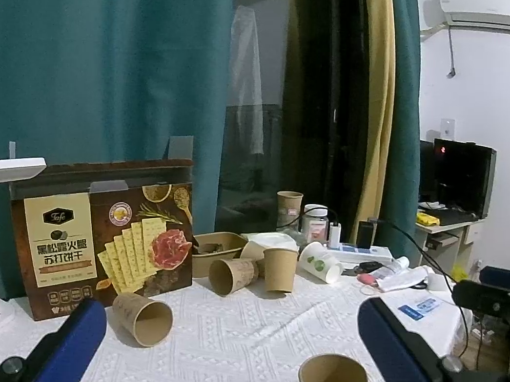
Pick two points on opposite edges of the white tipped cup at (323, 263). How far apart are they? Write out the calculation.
Real size ≈ 10.3 cm
Edges: (302, 250), (340, 275)
Size in the image = sqrt((340 - 302)^2 + (275 - 250)^2) = 45 px
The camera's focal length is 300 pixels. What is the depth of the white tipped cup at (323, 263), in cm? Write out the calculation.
Distance = focal length * real size / size in the image = 300 * 10.3 / 45 = 68.7 cm
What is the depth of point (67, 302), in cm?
45.2
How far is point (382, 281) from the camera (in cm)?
60.4
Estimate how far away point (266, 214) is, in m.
1.601
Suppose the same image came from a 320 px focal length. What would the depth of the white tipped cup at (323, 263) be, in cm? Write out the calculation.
Distance = focal length * real size / size in the image = 320 * 10.3 / 45 = 73.2 cm
